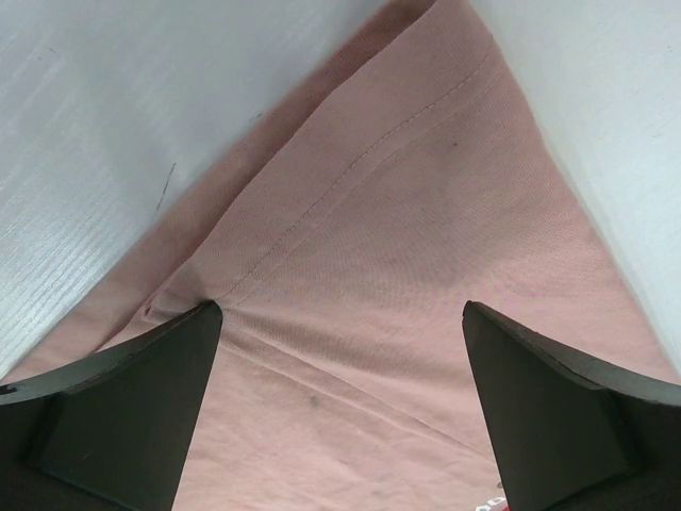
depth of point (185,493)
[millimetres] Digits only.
230

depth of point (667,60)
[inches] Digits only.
4.8

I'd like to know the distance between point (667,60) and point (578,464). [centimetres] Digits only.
12.3

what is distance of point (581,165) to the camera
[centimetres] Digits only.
14.1

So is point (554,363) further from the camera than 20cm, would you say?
no

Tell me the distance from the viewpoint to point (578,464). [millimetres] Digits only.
75

